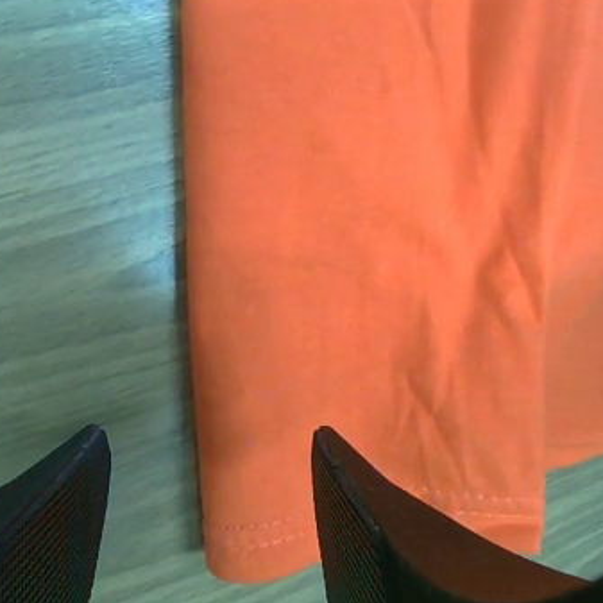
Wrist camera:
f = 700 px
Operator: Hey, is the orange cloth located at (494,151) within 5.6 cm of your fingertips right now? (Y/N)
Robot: N
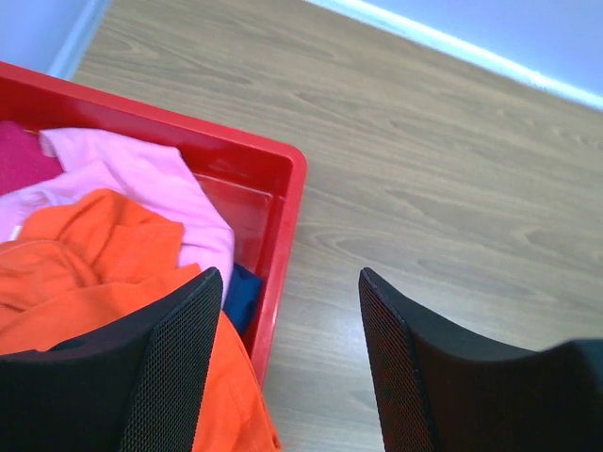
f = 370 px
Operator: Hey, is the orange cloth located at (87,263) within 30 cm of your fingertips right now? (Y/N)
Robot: Y
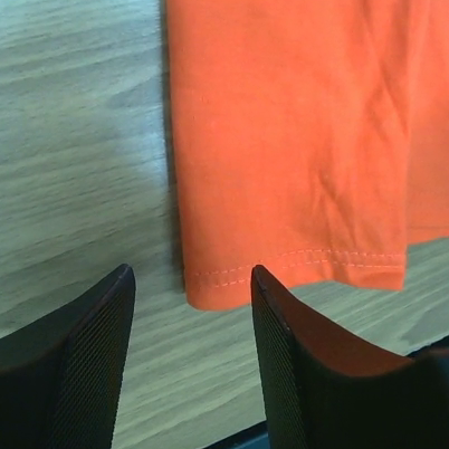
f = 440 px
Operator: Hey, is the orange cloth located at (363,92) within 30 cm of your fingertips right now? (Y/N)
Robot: Y
